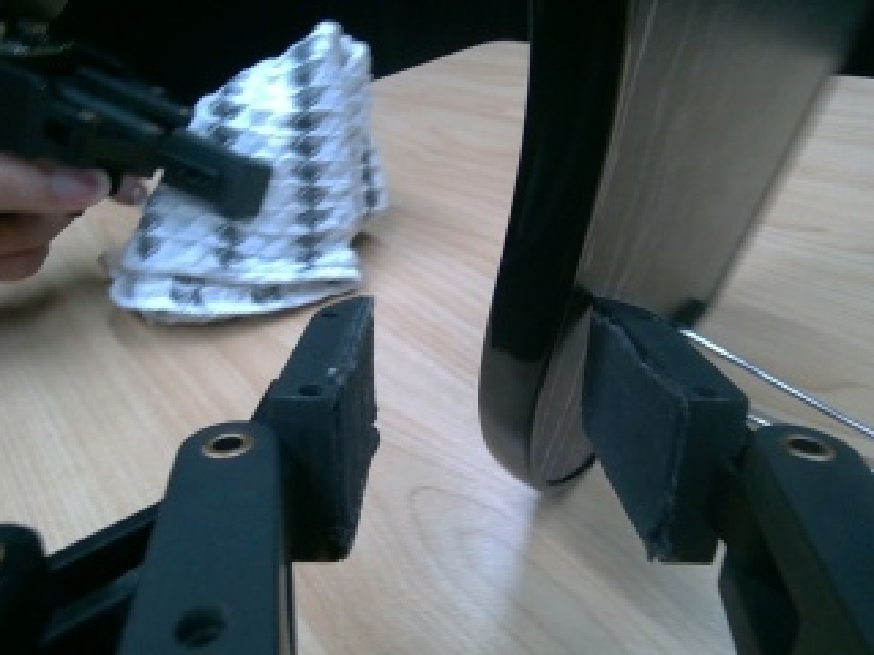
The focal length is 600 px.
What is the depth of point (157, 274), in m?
0.253
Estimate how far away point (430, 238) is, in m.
0.307
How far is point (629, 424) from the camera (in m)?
0.088
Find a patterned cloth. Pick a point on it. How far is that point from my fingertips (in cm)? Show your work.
Where the fingertips would meet: pixel (480, 361), depth ≈ 11.2 cm
Patterned cloth: pixel (206, 266), depth ≈ 25.2 cm
Ahead = object depth - fingertip depth = 25.2 - 11.2 = 14.0 cm
Right of the fingertips ≈ -10.5 cm
Down from the fingertips ≈ -3.2 cm
Total distance = √(ahead² + right² + down²) = √(14.0² + (-10.5)² + (-3.2)²) = 17.8 cm
